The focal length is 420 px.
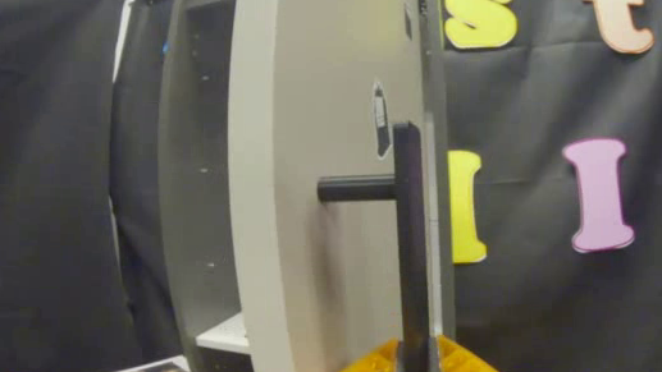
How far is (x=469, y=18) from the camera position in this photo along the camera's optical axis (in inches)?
36.30

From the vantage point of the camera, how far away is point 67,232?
31.73 inches

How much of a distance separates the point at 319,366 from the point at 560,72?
98.9 cm

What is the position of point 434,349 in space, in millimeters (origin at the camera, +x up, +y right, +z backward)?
(-63, 33, -125)

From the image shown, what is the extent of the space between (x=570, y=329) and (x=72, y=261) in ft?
3.87

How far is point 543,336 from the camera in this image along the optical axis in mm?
828

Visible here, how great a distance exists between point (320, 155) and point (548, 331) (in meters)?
0.95

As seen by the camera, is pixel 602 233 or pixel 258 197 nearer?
pixel 258 197

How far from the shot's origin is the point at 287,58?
0.403ft

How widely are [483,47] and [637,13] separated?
1.462 feet

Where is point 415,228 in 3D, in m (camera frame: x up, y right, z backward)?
(-0.015, 0.026, -0.123)

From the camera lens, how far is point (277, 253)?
11.3 centimetres

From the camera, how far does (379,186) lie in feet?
0.43

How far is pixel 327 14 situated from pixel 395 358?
147 mm

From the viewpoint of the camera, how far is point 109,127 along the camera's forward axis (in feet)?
3.02

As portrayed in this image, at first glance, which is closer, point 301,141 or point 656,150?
point 301,141

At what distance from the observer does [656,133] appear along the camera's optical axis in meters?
0.73

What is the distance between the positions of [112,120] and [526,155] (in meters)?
1.02

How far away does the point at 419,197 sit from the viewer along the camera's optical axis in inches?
4.89

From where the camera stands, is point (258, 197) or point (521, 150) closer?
point (258, 197)

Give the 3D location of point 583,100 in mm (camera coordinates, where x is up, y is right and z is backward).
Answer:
(237, 592, -824)
